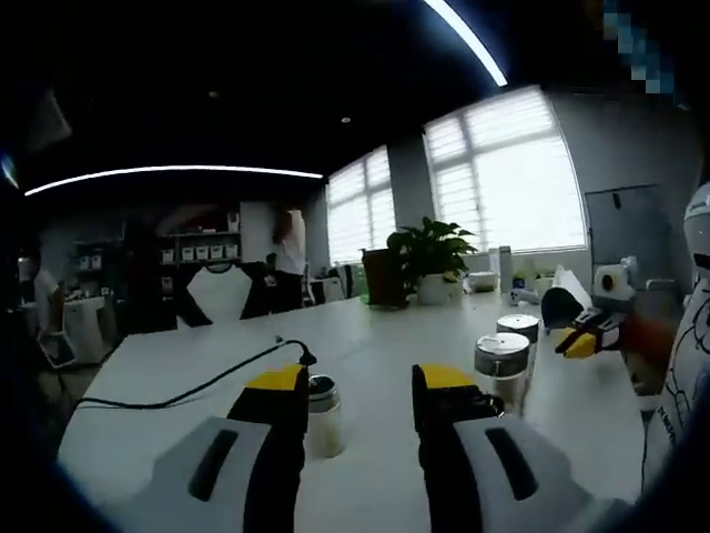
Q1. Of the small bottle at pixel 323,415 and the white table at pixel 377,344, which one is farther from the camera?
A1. Probably the white table.

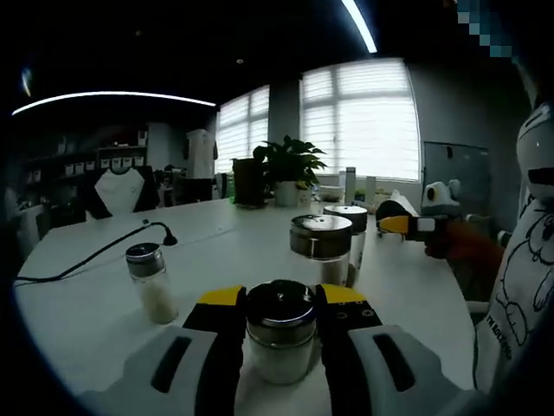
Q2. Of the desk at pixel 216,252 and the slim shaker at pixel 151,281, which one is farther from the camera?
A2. Probably the desk.

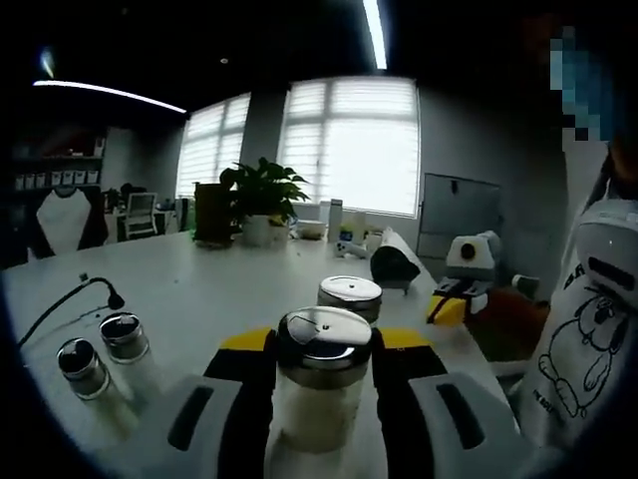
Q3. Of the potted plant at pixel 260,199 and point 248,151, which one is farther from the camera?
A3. Probably point 248,151.

